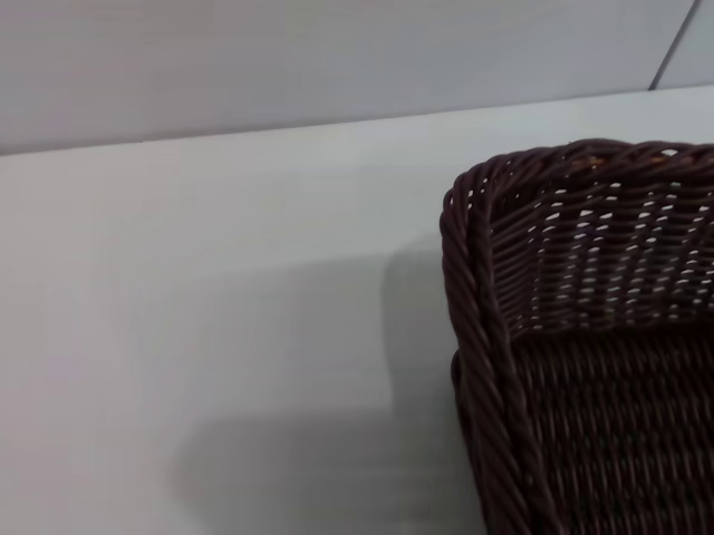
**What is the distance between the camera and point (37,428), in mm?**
Approximately 311mm.

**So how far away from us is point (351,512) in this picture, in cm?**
Approximately 29.7cm.

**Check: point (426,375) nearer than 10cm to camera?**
No.

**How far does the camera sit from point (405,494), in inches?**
Approximately 11.9in.

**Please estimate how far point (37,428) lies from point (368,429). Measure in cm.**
Approximately 15.0cm.

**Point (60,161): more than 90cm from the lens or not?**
No.

